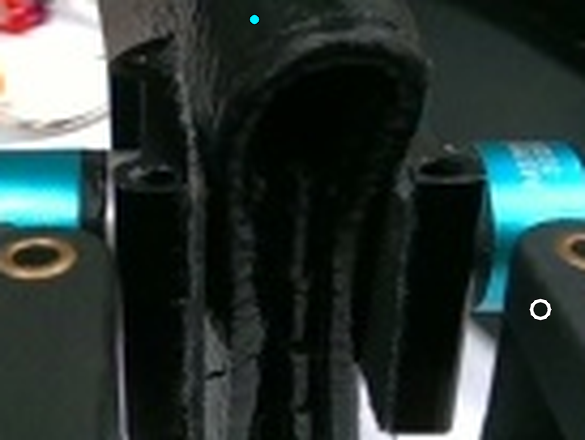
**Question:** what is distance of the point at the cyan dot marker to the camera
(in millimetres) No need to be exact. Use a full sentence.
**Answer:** Seen from the camera, the point at the cyan dot marker lies at a depth of 85mm.

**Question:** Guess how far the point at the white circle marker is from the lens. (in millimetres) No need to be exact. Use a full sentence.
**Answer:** The photo places the point at the white circle marker at a depth of 74mm.

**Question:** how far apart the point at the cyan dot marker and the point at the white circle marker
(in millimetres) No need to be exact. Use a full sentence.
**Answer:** The distance from the point at the cyan dot marker to the point at the white circle marker is 35mm.

